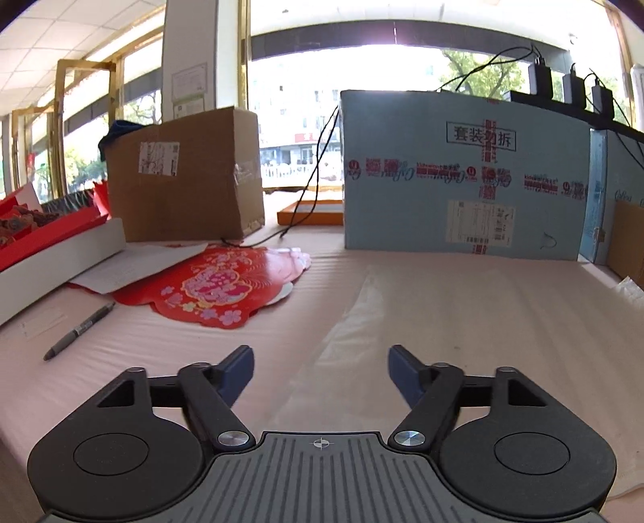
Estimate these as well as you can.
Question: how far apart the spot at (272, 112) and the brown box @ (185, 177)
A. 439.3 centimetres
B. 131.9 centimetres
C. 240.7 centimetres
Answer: C

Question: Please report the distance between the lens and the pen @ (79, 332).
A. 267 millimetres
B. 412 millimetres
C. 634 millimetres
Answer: A

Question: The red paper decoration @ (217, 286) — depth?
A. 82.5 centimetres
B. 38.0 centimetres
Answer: B

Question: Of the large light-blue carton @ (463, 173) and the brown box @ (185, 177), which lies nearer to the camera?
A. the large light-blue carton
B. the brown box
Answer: A

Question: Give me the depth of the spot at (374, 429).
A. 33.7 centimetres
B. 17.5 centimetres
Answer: B

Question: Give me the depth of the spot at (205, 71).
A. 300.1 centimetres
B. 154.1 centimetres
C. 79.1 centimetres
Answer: B

